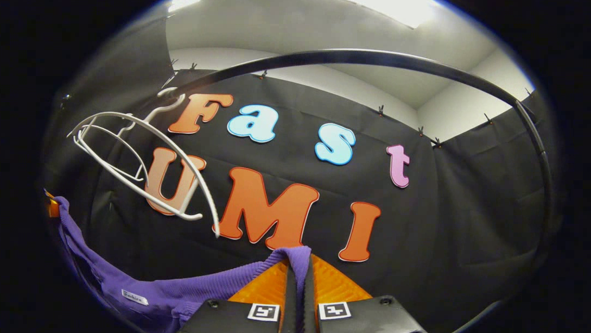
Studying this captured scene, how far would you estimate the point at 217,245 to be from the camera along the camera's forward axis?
0.563 metres

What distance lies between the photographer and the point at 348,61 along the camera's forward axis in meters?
0.131

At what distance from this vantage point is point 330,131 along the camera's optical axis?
898mm

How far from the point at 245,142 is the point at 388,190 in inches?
29.87

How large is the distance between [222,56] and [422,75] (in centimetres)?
274.2

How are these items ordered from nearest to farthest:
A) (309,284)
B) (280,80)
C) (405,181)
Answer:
(309,284), (405,181), (280,80)

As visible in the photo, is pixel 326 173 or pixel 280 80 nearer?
pixel 326 173

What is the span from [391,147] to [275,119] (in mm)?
700

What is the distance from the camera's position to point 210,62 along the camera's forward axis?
5.473 feet

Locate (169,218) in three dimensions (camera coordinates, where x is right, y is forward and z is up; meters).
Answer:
(-0.514, 0.544, -0.226)

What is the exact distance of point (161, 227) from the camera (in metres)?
0.525

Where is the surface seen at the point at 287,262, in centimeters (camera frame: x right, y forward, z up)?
(-0.6, 11.8, -8.5)

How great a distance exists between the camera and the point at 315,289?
79 millimetres

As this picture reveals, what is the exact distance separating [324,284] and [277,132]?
0.798 meters

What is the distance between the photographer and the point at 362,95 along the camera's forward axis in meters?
2.094

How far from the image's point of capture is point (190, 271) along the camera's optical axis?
0.493 m

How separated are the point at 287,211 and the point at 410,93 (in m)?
2.750

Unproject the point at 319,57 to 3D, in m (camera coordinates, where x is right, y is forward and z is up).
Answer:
(0.022, 0.136, 0.119)

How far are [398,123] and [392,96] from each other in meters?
1.686

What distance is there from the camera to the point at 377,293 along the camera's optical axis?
22.77 inches

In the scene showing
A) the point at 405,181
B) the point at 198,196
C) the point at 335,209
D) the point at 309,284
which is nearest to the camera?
the point at 309,284

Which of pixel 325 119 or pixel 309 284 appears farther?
pixel 325 119

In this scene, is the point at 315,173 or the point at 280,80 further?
the point at 280,80
